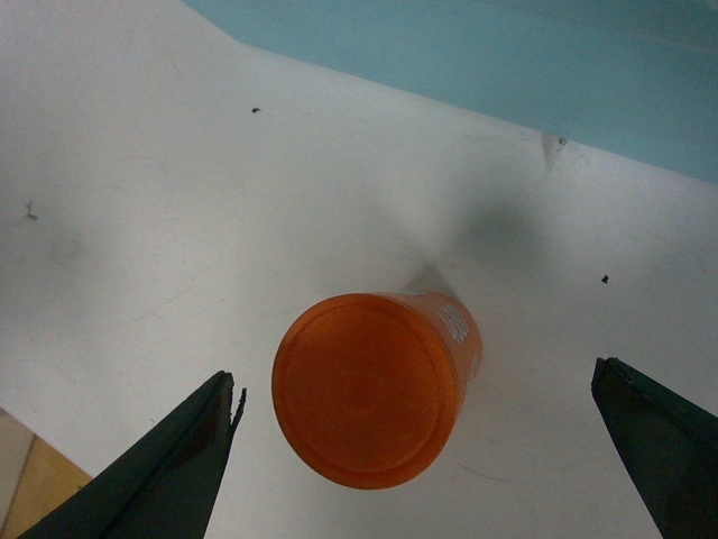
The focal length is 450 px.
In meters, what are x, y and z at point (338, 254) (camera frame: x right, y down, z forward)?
(-0.009, -0.009, 0.194)

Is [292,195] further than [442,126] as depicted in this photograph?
Yes

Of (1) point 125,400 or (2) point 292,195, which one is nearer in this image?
(2) point 292,195

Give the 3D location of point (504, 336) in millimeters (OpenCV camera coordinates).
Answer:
(55, 24, 171)

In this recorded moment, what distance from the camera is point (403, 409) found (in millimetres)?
101

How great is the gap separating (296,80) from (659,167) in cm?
15.1

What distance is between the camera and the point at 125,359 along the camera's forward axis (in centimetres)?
23.0

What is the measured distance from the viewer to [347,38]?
141mm

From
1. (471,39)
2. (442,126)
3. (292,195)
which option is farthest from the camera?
(292,195)

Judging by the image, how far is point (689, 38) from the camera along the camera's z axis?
0.242 feet

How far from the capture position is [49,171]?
0.26 m

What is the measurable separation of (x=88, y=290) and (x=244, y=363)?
4.17 inches

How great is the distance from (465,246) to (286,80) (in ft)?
0.37

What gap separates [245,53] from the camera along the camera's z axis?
213mm

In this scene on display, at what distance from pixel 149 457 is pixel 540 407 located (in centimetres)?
14.0

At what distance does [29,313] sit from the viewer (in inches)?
10.11

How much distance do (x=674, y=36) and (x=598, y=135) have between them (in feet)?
0.24

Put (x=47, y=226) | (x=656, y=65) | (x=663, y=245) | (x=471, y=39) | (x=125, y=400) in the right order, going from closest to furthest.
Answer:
(x=656, y=65) → (x=471, y=39) → (x=663, y=245) → (x=125, y=400) → (x=47, y=226)

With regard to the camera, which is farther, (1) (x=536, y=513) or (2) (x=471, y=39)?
(1) (x=536, y=513)

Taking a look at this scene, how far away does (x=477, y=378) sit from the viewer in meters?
0.17

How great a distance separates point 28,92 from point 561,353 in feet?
1.06

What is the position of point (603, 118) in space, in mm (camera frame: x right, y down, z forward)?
(69, -44, 126)

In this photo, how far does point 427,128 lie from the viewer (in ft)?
0.60
